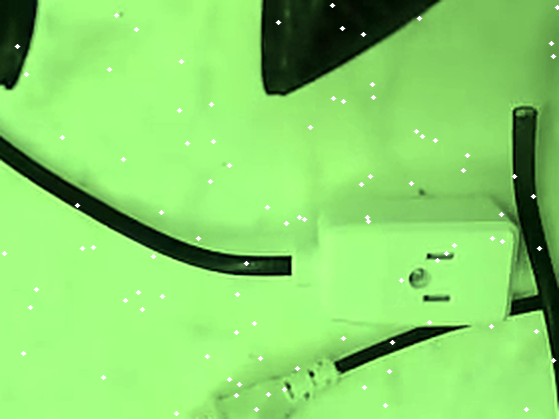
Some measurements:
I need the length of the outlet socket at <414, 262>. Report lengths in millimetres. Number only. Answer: 48
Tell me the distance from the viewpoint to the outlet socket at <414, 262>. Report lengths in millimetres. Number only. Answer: 221
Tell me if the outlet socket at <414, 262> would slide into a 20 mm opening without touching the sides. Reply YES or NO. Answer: NO
